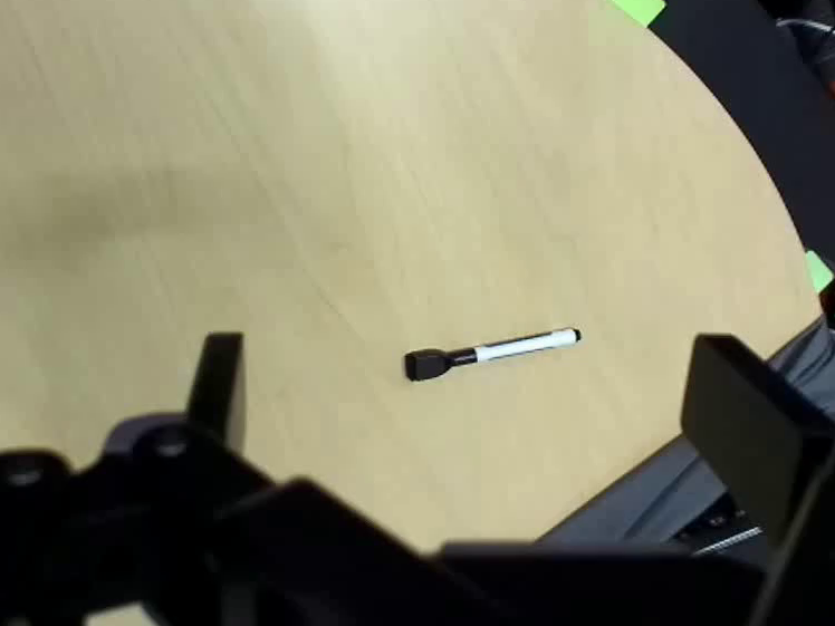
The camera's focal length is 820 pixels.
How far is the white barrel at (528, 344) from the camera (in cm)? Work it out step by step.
Real size ≈ 7.4 cm
Edges: (476, 355), (578, 334)
Size in pixels = √((578 − 476)² + (355 − 334)²) = 104 px
Distance = focal length × real size / size in pixels = 820 × 7.4 / 104 = 58.3 cm
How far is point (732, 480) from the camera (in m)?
0.141
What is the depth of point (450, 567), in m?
0.089
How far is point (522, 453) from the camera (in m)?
0.601
